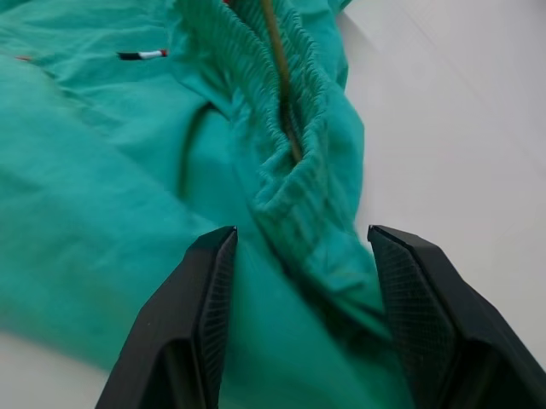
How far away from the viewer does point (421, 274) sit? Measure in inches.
Depth: 3 in.
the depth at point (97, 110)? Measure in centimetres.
Somewhere near 14 cm.
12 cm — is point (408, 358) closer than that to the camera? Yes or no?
Yes
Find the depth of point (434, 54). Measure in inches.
The camera is 11 in from point (434, 54).
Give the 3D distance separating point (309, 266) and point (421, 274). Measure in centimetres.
I'd say 3 cm.
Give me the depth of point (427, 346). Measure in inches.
I'd estimate 3 in.
